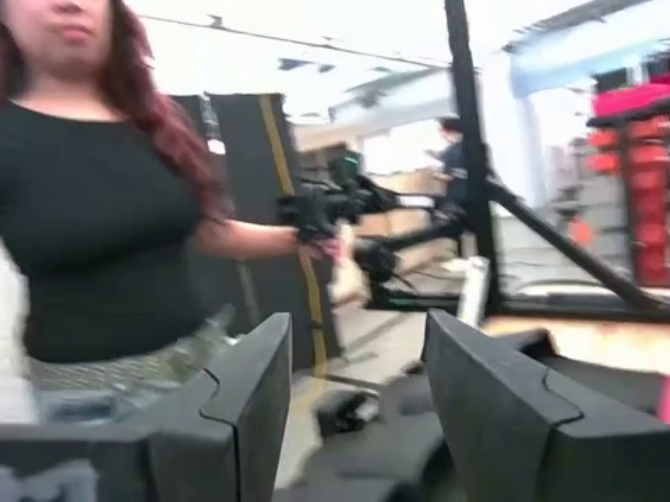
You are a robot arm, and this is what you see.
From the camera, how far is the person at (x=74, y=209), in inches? Estimated at 23.9 inches.
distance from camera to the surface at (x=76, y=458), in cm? 3.5 centimeters.
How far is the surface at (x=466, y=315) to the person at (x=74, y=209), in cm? 61.3 centimeters or so.
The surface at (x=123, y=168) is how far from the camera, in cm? Roughly 65.9 centimeters from the viewpoint.
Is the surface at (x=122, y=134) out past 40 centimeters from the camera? Yep
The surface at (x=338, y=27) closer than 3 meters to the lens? Nope
